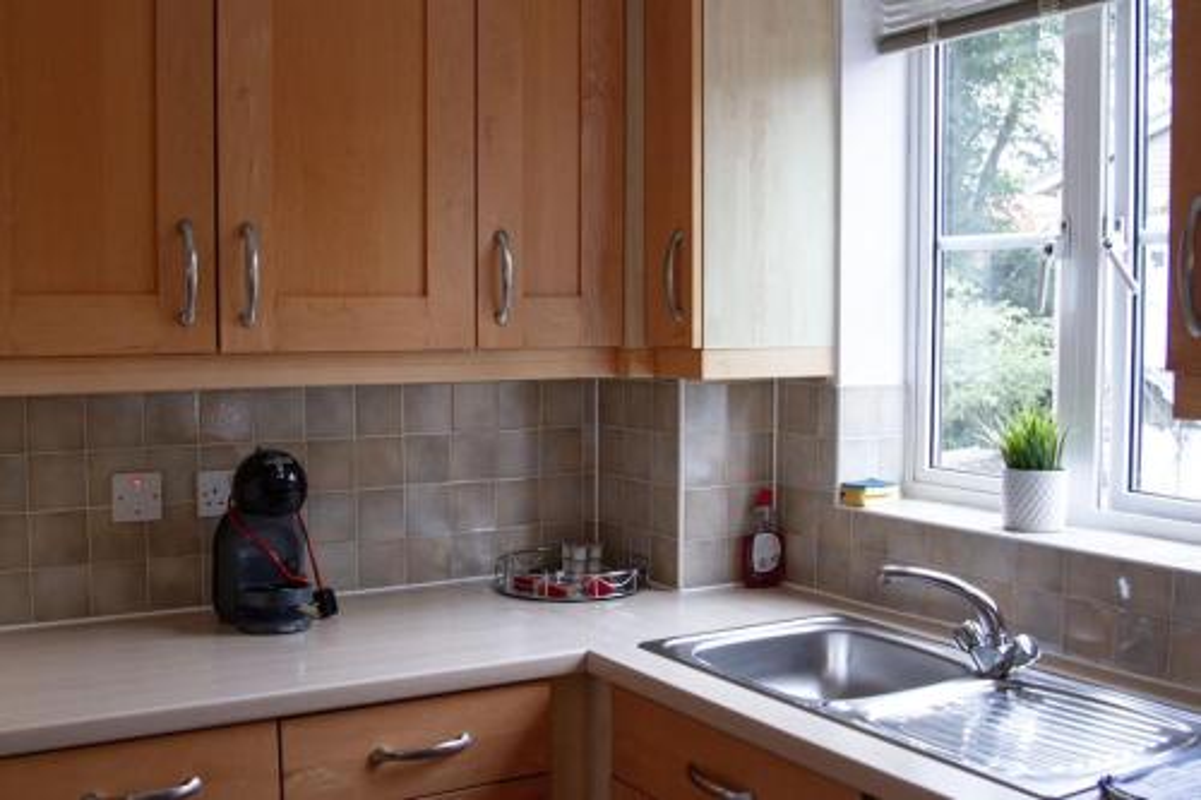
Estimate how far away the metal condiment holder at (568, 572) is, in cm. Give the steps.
Edge pixels: (494, 572), (643, 572)
Real span ≈ 29.4 cm
Span in the image = 643 - 494 = 149 px
Focal length ≈ 1350 px
Distance from the camera = focal length * real span / span in the image = 1350 * 29.4 / 149 = 266.4 cm
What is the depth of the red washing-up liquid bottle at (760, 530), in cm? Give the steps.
Edge pixels: (763, 486), (763, 587)
Real span ≈ 20.0 cm
Span in the image = 587 - 486 = 101 px
Distance from the camera = focal length * real span / span in the image = 1350 * 20.0 / 101 = 267.3 cm
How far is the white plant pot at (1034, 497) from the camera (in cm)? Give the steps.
Edge pixels: (1001, 500), (1067, 500)
Real span ≈ 10.9 cm
Span in the image = 1067 - 1001 = 66 px
Distance from the camera = focal length * real span / span in the image = 1350 * 10.9 / 66 = 223.0 cm
